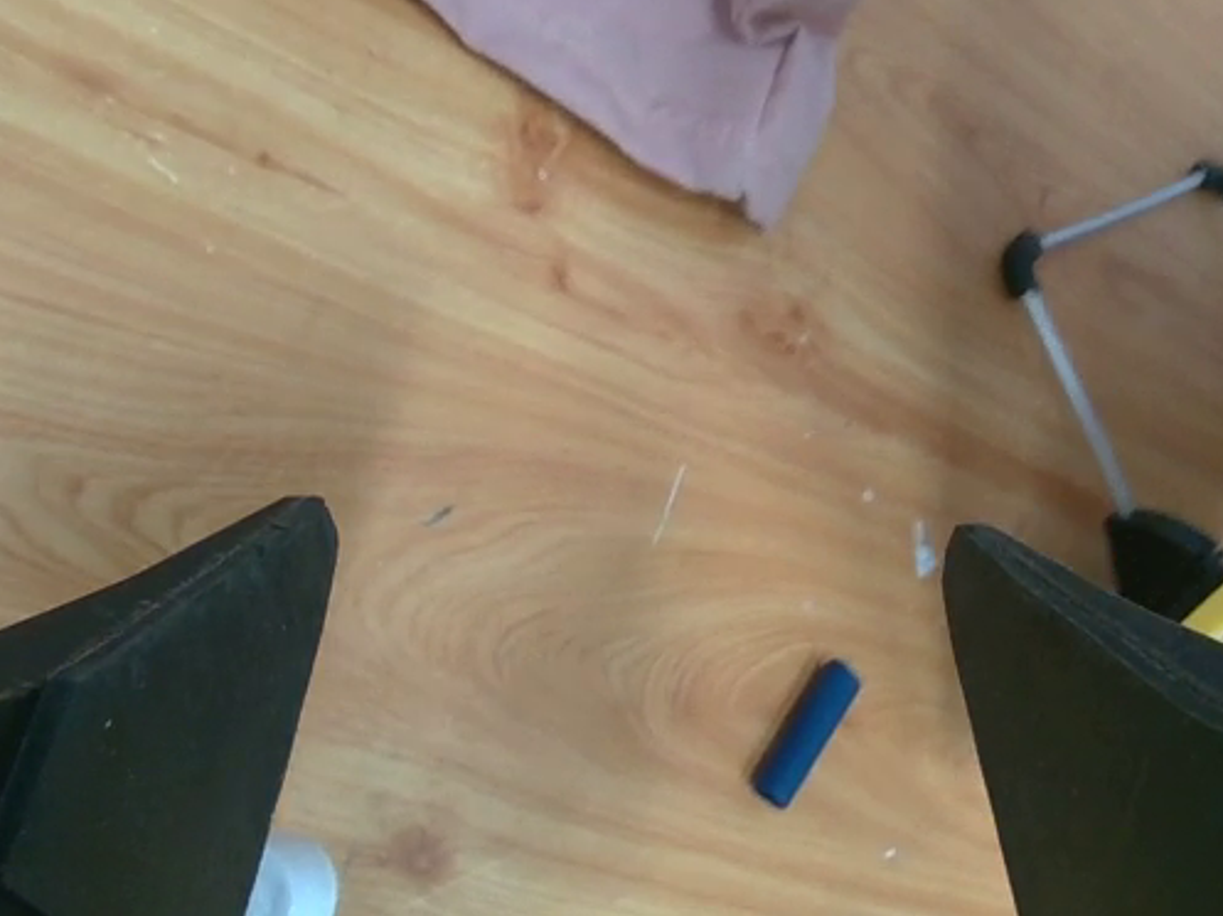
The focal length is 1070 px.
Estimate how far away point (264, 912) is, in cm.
19.3
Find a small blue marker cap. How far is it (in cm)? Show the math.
Position in the image: (832, 688)
Opposite edges: (766, 797), (847, 665)
Span in pixels = √((847 − 766)² + (797 − 665)²) = 155 px
Actual span ≈ 4.2 cm
Depth = focal length × actual span / span in pixels = 1070 × 4.2 / 155 = 29.0 cm
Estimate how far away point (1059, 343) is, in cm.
37.2
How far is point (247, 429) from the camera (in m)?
0.23
